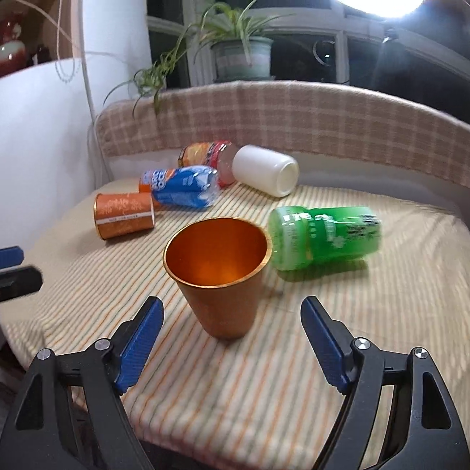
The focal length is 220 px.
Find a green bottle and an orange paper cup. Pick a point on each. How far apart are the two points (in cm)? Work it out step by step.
Green bottle: at (306, 237), depth ≈ 19.2 cm
Orange paper cup: at (215, 260), depth ≈ 18.6 cm
Gap across the image ≈ 8.2 cm
Depth gap = 19.2 - 18.6 = 0.6 cm
Total distance = √(gap across the image² + depth gap²) = √(8.2² + 0.6²) = 8.2 cm
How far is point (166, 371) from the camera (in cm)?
15.3
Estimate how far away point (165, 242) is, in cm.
28.8
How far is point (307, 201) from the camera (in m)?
0.342
